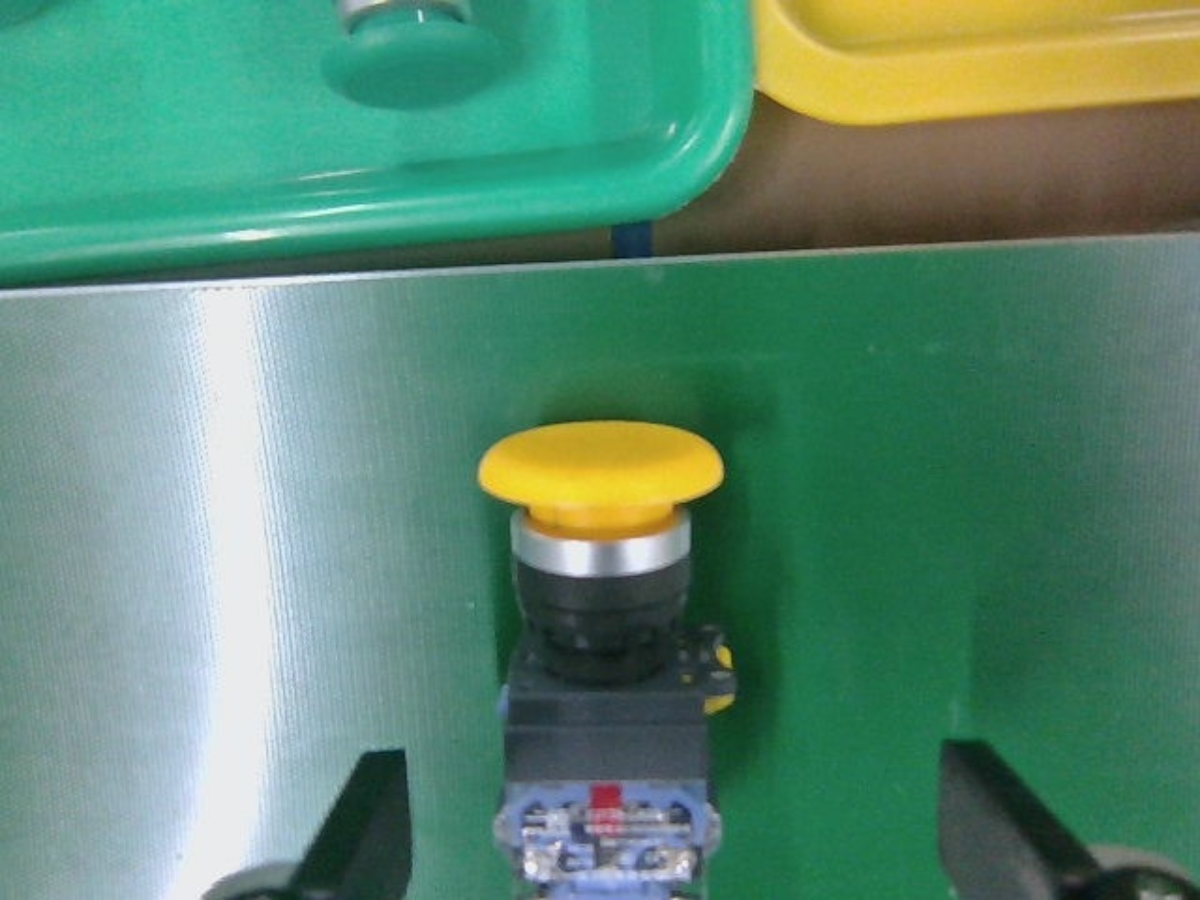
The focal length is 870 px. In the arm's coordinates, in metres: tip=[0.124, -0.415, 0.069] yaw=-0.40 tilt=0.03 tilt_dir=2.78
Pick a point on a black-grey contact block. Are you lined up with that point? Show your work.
Black-grey contact block: at (604, 734)
Going straight down, the gripper lands at: (670, 769)
Offset right in the image ≈ -0.012 m
Offset up in the image ≈ 0.015 m
Image right, in the arm's axes = (cos(yaw), sin(yaw)) = (cos(-0.40), sin(-0.40)) = (0.921, -0.389)
Image up, in the arm's axes = (-sin(yaw), cos(yaw)) = (0.389, 0.921)
Move = offset right × image right + offset up × image up = -0.012 × (0.921, -0.389) + 0.015 × (0.389, 0.921) = (-0.005, 0.018) m
New position = tip + move = (0.124, -0.415) + (-0.005, 0.018) = (0.119, -0.397) m
Length of the move = √((-0.005)² + 0.018²) = 0.019 m
Lined up (within 0.02 m)? 0.019 < 0.02, so yes
